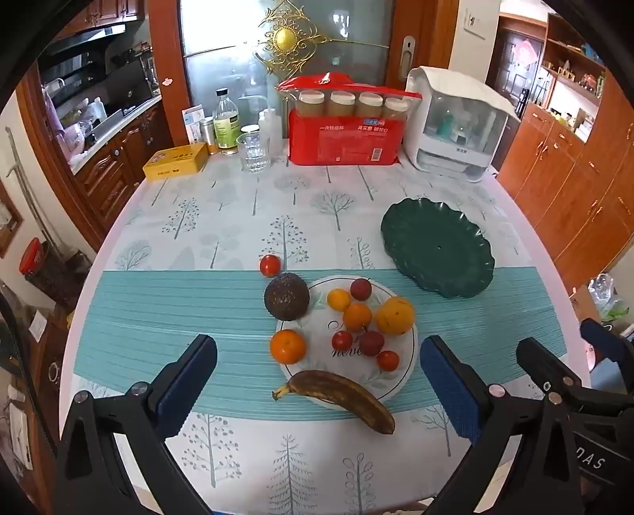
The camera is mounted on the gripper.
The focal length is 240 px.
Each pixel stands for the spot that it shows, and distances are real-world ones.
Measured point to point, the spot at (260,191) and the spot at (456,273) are 43.9 cm apart.
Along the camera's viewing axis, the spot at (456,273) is 39.1 cm out.
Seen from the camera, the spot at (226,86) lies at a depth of 54.4 cm.
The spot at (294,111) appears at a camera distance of 45.5 cm.
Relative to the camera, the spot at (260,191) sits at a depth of 51.5 cm.
